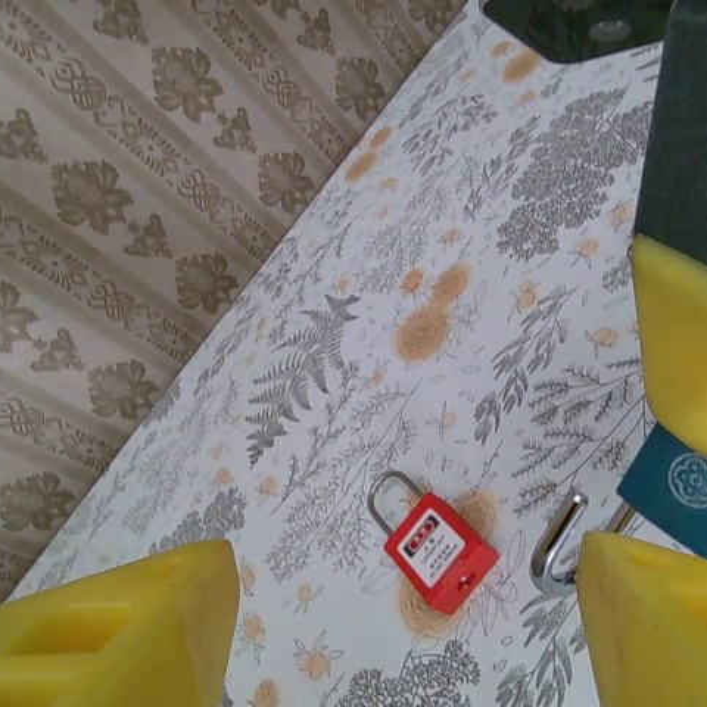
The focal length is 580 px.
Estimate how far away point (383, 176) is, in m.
0.551
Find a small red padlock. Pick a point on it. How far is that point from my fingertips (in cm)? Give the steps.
Where the fingertips would meet: at (403, 564), depth: about 9.4 cm
Small red padlock: at (444, 558), depth: about 27.1 cm
Ahead = object depth - fingertip depth = 27.1 - 9.4 = 17.7 cm
Right of the fingertips: about 2.3 cm
Down from the fingertips: about 6.2 cm
Straight-line distance = sqrt(ahead^2 + right^2 + down^2) = sqrt(17.7^2 + 2.3^2 + 6.2^2) = 18.9 cm
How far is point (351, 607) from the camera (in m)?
0.313
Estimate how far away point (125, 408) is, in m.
0.605
